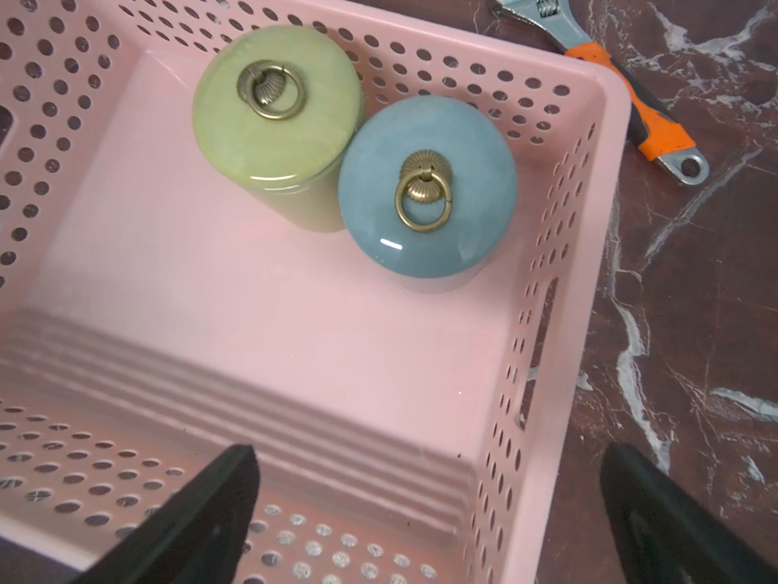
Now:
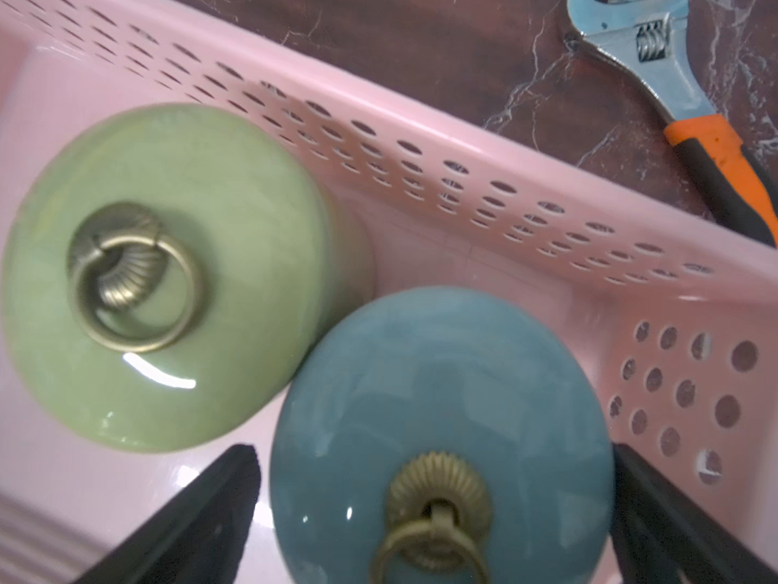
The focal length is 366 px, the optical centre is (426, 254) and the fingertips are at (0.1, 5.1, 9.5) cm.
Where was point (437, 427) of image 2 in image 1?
[425, 142]
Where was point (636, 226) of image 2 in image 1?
[523, 64]
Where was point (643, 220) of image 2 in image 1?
[528, 61]
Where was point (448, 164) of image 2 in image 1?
[419, 52]
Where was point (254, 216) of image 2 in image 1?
[324, 66]
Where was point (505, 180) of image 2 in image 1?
[452, 54]
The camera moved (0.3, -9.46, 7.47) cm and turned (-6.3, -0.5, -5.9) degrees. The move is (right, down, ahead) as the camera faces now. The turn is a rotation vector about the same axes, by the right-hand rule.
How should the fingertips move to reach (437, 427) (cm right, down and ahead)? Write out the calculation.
In image 1: (425, 142)
Lens distortion: small, but non-square pixels can throw off triangulation
Estimated depth: about 7.6 cm
Right of the camera: about 0.2 cm
Down from the camera: about 3.4 cm
Offset = (right, down, depth) - fingertips = (0.2, 3.4, 7.6) - (0.1, 5.1, 9.5) = (0.1, -1.7, -1.9) cm
Between the fingers? no
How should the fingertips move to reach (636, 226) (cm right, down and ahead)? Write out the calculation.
In image 1: (523, 64)
Lens distortion: small, but non-square pixels can throw off triangulation
Estimated depth: about 9.5 cm
Right of the camera = (x - centre x) * depth / focal length = (636 - 426) * 9.5 / 366 = 5.5 cm
Down from the camera = (y - centre y) * depth / focal length = (226 - 254) * 9.5 / 366 = -0.7 cm
Offset = (right, down, depth) - fingertips = (5.5, -0.7, 9.5) - (0.1, 5.1, 9.5) = (5.4, -5.8, 0.0) cm
Between the fingers? no
